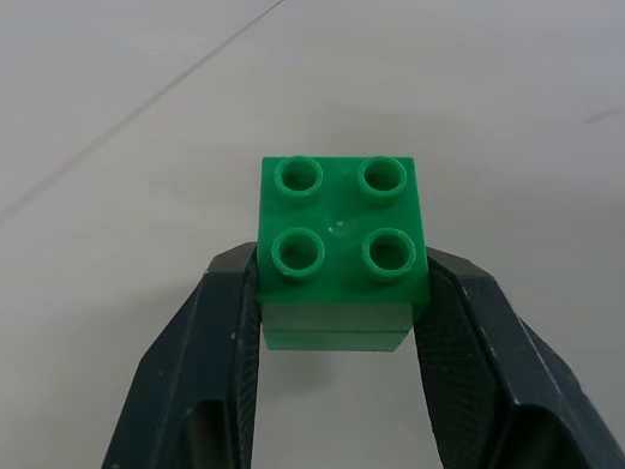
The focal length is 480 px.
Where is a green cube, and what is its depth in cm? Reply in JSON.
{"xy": [341, 241], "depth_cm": 8.7}
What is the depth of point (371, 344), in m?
0.098
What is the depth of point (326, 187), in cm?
9.2
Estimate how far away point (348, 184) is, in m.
0.092
